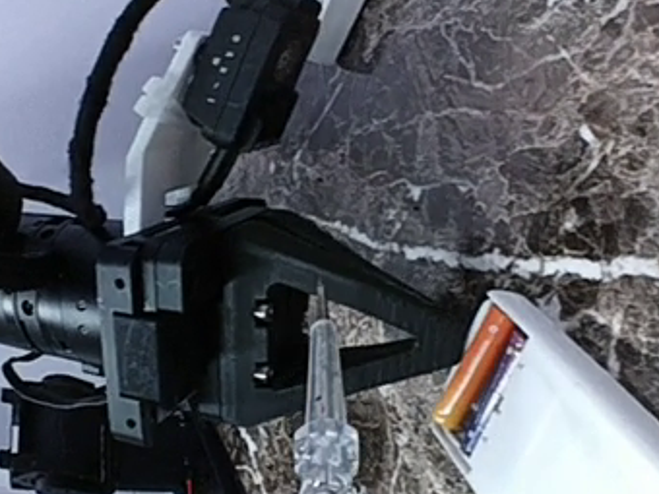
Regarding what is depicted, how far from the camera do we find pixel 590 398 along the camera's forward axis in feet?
0.493

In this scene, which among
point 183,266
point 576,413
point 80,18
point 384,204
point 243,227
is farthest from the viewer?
point 80,18

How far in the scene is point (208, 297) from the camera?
197 mm

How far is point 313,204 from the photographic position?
0.363m

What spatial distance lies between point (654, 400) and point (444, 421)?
70mm

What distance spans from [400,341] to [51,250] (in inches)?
4.99

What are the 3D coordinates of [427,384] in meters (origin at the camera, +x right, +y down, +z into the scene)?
(0.037, 0.051, 0.244)

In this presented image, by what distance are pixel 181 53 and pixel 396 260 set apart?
5.03 inches

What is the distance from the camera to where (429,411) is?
0.240m

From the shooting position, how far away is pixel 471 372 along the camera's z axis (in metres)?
0.196

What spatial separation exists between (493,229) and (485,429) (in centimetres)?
7.1

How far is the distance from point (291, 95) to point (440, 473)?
14.3 cm

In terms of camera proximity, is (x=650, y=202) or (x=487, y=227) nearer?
(x=650, y=202)

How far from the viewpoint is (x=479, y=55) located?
0.241 m

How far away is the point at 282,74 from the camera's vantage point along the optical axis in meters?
0.205

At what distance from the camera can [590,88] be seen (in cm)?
18.7

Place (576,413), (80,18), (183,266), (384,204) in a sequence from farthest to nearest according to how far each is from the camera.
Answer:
1. (80,18)
2. (384,204)
3. (183,266)
4. (576,413)

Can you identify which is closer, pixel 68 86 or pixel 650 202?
pixel 650 202

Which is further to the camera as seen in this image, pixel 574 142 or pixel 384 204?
pixel 384 204

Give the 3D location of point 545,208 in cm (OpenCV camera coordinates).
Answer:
(6.7, -1.2, 19.9)

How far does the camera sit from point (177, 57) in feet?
0.647

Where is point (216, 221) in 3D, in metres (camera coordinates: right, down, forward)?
(-0.037, -0.008, 0.214)

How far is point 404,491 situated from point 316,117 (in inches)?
8.50
